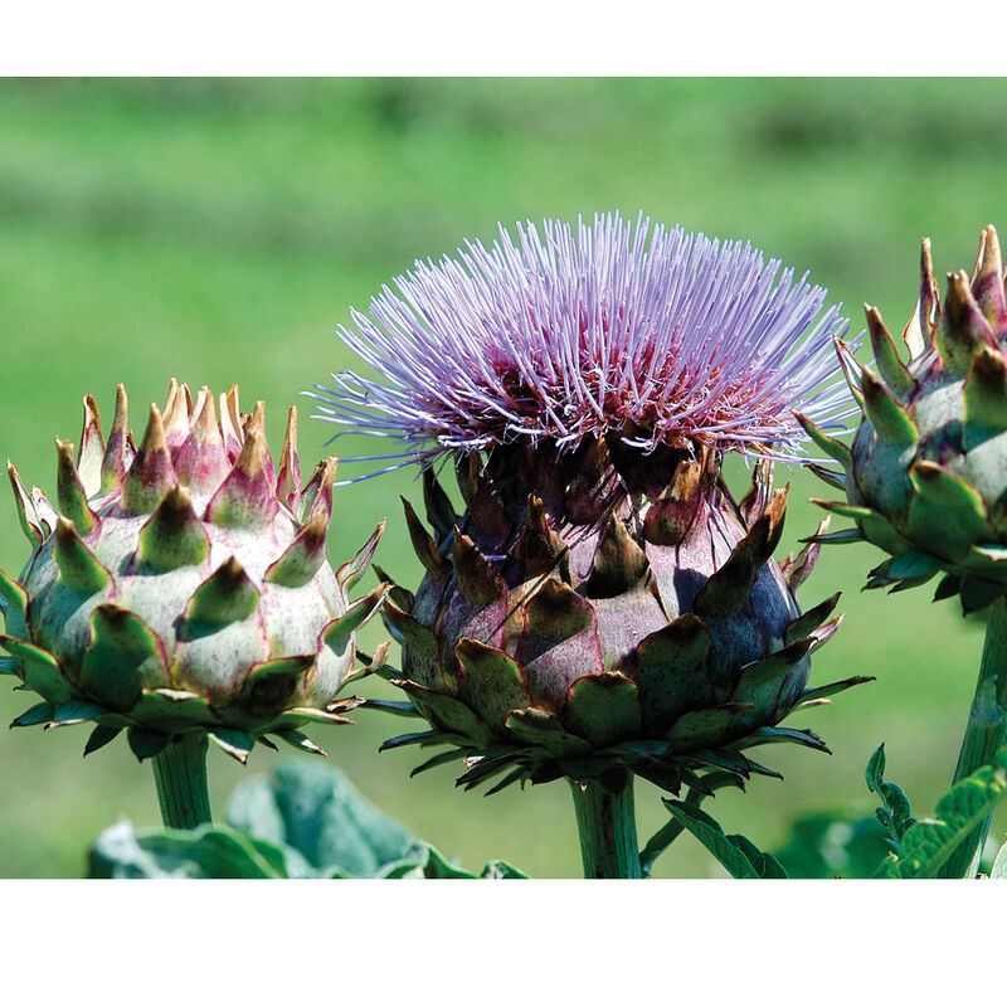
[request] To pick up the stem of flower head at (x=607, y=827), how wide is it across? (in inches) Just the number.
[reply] 0.5
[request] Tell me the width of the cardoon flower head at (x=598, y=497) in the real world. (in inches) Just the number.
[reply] 4.7
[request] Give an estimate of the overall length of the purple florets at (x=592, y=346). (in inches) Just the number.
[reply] 4.4
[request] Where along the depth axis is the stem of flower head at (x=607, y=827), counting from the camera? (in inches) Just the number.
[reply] 18.7
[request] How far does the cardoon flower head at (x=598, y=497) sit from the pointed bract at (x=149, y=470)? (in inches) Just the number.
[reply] 3.7
